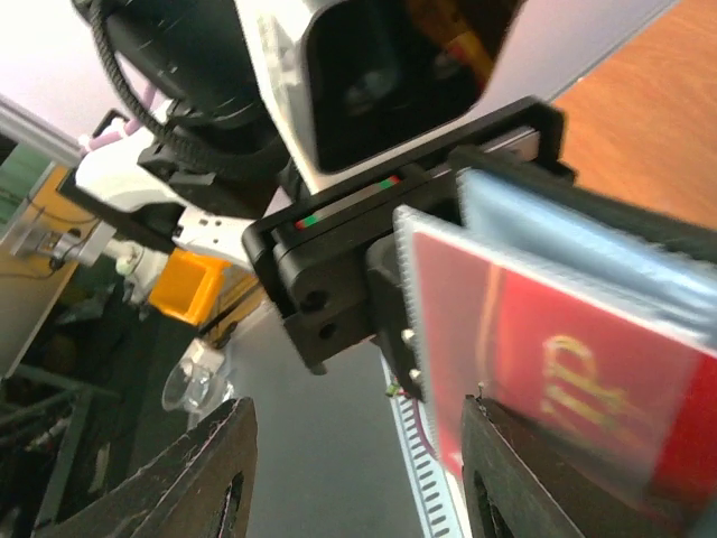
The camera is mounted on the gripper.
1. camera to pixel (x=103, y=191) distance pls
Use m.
roughly 0.362 m
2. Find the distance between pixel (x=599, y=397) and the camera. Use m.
roughly 0.065 m
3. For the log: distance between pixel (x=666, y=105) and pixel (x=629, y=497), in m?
roughly 0.545 m
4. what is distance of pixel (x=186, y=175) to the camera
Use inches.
roughly 8.8 in
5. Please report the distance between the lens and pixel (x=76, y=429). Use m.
roughly 3.219 m
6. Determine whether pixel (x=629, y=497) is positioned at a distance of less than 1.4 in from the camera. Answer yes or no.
no
